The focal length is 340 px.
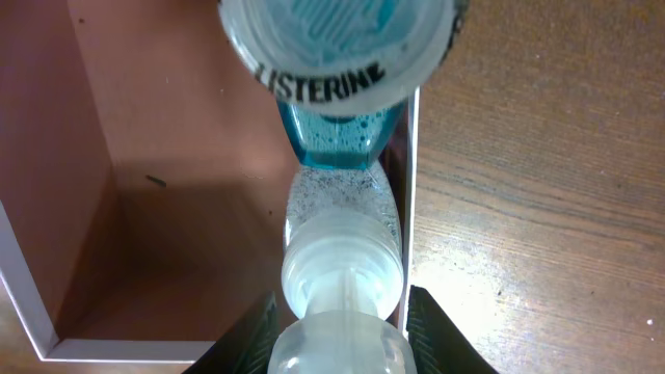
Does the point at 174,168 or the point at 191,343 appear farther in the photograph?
the point at 174,168

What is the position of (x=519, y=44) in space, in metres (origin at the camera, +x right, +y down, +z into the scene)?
(0.113, -0.085, 0.200)

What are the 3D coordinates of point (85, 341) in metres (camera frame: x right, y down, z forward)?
(-0.134, 0.086, 0.184)

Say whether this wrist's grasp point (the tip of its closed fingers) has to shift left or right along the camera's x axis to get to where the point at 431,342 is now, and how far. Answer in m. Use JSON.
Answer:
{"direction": "right", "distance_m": 0.020}

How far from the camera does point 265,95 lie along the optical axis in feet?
0.709

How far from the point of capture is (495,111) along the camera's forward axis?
0.214m

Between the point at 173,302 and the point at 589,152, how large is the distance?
0.292 metres

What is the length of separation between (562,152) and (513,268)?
9.2cm

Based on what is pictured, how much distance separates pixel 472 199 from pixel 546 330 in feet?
0.454

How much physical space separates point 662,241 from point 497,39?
194 millimetres

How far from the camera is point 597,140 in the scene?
21.8 centimetres

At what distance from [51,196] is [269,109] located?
5.31 inches

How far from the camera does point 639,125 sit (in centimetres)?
21.4

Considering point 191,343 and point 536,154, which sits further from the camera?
point 536,154

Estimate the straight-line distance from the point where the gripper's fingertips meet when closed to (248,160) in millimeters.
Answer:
156

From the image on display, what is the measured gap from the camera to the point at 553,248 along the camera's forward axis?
0.247m

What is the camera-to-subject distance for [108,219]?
0.775 feet

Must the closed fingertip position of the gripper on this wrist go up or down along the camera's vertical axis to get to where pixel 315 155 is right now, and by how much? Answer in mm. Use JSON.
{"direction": "up", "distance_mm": 43}

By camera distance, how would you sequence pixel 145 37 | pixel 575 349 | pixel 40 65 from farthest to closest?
pixel 575 349
pixel 145 37
pixel 40 65

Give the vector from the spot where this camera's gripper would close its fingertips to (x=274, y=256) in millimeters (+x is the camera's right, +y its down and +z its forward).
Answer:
(-41, 18, 160)

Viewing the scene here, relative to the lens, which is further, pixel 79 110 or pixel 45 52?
pixel 79 110

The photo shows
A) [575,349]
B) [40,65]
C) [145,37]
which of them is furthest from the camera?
[575,349]

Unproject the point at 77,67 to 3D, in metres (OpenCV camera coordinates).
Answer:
(-0.157, -0.074, 0.208)

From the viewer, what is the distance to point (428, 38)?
0.137 ft

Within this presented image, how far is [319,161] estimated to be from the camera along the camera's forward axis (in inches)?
3.69

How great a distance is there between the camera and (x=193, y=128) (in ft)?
0.740

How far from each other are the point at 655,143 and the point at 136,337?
1.117 feet
